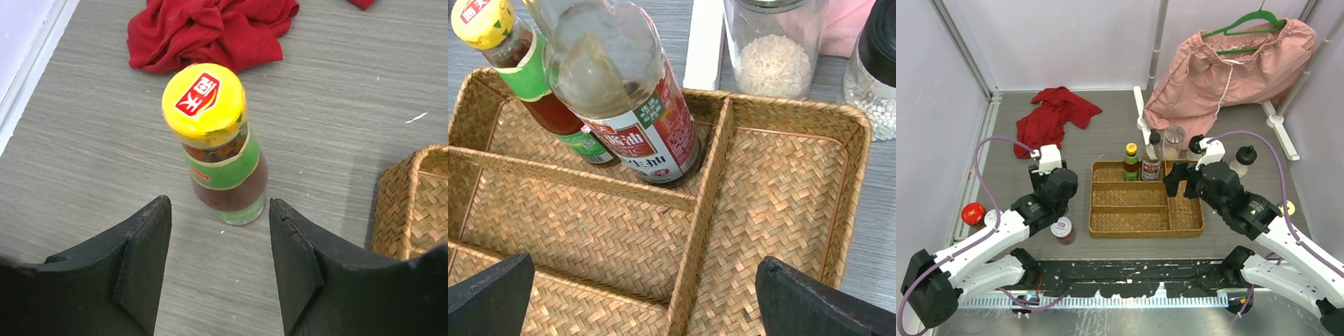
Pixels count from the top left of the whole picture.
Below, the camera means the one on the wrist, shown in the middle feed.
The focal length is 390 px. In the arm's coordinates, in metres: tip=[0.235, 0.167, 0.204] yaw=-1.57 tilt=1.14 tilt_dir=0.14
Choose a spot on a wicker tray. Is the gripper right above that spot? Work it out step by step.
Wicker tray: at (784, 203)
Where the gripper would land: (708, 291)
Offset right in the picture ≈ 0.066 m
Offset up in the picture ≈ 0.070 m
Picture right, in the arm's axes = (cos(yaw), sin(yaw)) = (cos(-1.57), sin(-1.57)) = (0.001, -1.000)
Picture up, in the arm's axes = (-sin(yaw), cos(yaw)) = (1.000, 0.001)
Move = offset right × picture right + offset up × picture up = 0.066 × (0.001, -1.000) + 0.070 × (1.000, 0.001) = (0.070, -0.066) m
Goal = tip + move = (0.235, 0.167) + (0.070, -0.066) = (0.305, 0.101) m
Length of the move = √(0.070² + (-0.066)²) = 0.096 m
Lined up (within 0.02 m)? 0.096 ≥ 0.02, so no
